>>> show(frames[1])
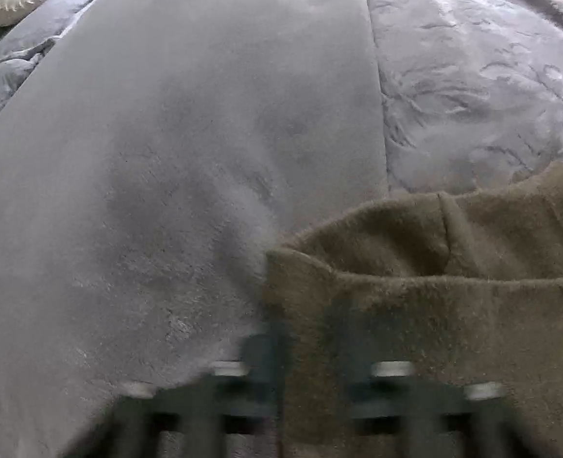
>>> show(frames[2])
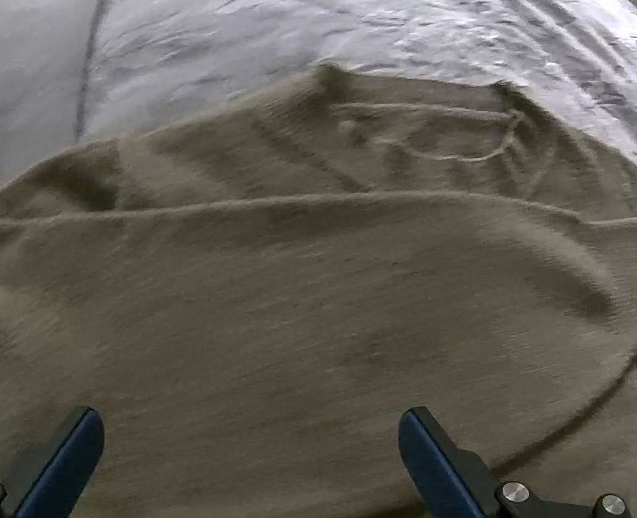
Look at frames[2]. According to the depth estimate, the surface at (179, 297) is 0.145m from the camera.
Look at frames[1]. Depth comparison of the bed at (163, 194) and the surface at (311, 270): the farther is the bed at (163, 194).
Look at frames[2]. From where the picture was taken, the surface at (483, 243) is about 0.173m away.
